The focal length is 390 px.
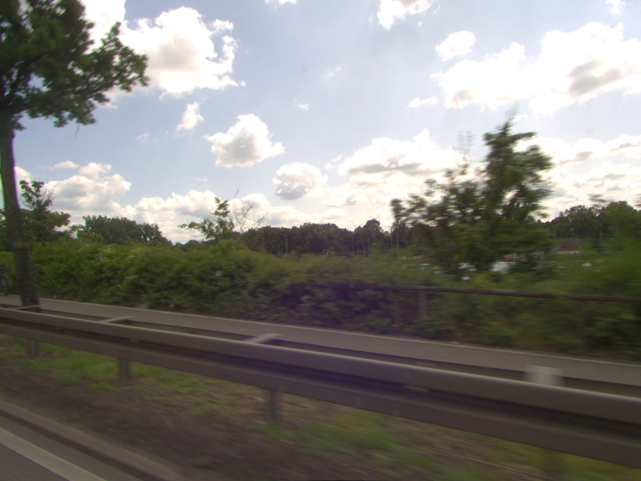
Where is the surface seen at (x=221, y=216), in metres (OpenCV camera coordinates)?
(-4.40, -1.02, 17.80)

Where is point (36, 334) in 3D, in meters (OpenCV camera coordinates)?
(-3.09, 0.99, 4.43)

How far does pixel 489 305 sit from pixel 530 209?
137 inches

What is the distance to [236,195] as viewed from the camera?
1771 cm

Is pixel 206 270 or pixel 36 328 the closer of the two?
pixel 36 328

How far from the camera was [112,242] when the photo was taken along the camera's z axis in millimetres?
13039

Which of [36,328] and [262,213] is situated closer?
[36,328]

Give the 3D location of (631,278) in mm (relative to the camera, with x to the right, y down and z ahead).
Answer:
(4337, 515, 5272)

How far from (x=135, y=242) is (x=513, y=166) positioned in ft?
37.9

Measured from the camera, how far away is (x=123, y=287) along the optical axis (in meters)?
10.6

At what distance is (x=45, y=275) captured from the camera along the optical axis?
43.7ft

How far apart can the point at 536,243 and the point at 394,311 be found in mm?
3309

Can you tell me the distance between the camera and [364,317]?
7046 millimetres

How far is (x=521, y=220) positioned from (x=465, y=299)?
11.1ft

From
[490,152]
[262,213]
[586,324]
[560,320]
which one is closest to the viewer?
[586,324]

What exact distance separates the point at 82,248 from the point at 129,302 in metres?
3.82

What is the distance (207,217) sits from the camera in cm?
1727

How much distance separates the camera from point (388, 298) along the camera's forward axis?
6.82 meters

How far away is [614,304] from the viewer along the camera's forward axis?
4.97 m

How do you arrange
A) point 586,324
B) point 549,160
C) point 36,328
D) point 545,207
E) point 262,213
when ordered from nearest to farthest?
1. point 36,328
2. point 586,324
3. point 549,160
4. point 545,207
5. point 262,213

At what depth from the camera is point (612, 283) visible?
551 cm

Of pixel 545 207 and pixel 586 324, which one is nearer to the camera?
pixel 586 324

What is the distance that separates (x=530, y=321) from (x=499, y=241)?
2387 mm
